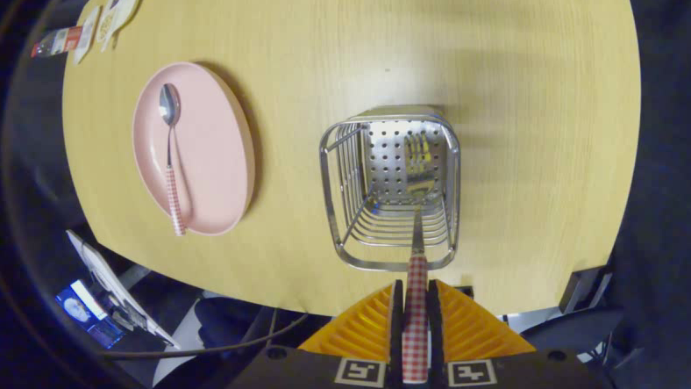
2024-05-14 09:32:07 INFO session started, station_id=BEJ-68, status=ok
From the camera's point of view, is the spot at pixel (316, 120) more than 41cm away? (yes/no) no
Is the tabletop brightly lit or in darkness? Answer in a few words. It is brightly lit.
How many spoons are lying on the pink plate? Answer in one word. One
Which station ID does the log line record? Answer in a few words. BEJ-68
What is the Euclidean distance between the spot at pixel (437, 46) and the pink round plate near (210, 149)? 26.7cm
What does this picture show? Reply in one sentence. A gripper with orange fingers holds a fork with a checkered handle over a metal wire basket on a wooden table, beside a pink plate with a spoon on it.
Which one is closer to the lens, the spot at pixel (437, 46) or the pink round plate near (210, 149), in this image? the spot at pixel (437, 46)
